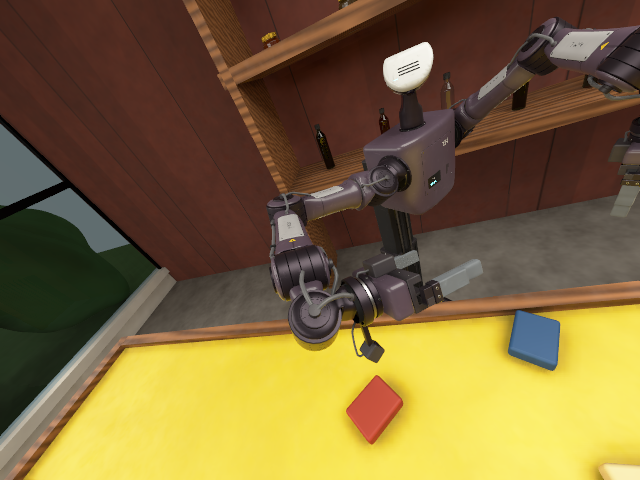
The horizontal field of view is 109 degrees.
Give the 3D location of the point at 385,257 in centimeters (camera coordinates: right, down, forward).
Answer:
(9.1, 2.4, 31.9)

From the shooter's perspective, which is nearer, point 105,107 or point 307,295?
point 307,295

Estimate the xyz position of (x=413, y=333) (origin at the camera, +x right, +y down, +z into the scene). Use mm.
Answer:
(302, 302, 743)

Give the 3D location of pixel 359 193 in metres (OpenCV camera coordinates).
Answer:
(0.110, -0.130, 0.641)

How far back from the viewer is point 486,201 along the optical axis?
7.283 feet

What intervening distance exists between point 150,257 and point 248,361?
3.296 metres

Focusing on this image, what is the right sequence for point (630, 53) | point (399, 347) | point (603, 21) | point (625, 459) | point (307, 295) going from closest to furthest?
point (307, 295) < point (630, 53) < point (625, 459) < point (399, 347) < point (603, 21)

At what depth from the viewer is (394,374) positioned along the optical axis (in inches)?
26.45

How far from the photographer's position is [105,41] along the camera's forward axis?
177.5cm

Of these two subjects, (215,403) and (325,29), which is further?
(325,29)

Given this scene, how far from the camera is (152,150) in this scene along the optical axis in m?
2.296

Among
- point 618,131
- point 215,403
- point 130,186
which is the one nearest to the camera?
point 215,403

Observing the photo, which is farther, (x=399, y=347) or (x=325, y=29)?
(x=325, y=29)

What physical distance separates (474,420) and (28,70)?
3710 mm

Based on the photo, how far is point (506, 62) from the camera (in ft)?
5.187

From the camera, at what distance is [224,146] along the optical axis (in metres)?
2.184

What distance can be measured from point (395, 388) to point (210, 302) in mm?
2807

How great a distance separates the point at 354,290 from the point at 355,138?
1.972 meters

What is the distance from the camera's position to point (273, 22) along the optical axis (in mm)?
1593

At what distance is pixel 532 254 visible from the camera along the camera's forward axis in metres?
1.888

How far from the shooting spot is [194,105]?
6.523ft

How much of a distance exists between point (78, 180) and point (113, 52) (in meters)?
1.615

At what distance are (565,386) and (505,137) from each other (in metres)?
1.340
